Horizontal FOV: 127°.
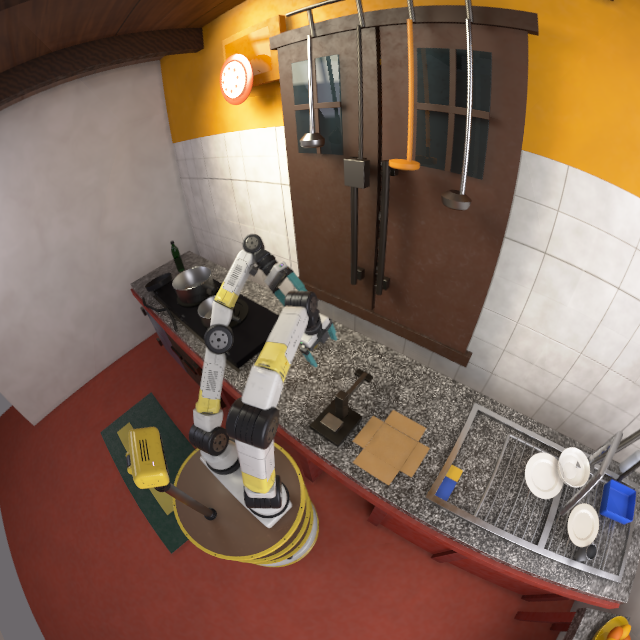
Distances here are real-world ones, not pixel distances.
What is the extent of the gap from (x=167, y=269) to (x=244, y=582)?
264.4 centimetres

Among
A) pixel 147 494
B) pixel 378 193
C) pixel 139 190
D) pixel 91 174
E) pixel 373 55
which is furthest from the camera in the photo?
pixel 139 190

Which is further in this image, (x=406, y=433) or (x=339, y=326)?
(x=339, y=326)

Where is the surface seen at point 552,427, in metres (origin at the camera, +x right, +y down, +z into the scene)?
(1.463, 0.676, 1.314)

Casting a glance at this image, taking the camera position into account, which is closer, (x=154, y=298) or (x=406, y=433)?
(x=406, y=433)

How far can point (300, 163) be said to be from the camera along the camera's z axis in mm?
1433

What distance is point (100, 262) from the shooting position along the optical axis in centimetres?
228.9

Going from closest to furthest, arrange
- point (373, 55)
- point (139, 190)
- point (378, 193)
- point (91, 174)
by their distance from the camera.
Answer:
1. point (373, 55)
2. point (378, 193)
3. point (91, 174)
4. point (139, 190)

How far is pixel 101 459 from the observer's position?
1.862 meters

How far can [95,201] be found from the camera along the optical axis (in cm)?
199.9

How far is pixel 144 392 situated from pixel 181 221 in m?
1.891

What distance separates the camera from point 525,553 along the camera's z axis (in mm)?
655

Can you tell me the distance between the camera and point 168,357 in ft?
9.253

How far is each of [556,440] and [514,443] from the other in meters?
0.267

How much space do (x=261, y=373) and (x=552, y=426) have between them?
1815 millimetres

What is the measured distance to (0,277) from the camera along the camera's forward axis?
4.673 ft

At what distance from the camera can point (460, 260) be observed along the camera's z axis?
1.164 metres

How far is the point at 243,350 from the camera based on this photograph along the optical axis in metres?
1.541

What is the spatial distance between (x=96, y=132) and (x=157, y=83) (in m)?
0.786

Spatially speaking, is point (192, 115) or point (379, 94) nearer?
point (379, 94)

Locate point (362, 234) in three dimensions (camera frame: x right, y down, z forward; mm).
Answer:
(222, -446, 1452)

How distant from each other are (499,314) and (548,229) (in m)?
0.515

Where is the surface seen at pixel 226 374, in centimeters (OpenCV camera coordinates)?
(-50.3, 29.3, 147.9)
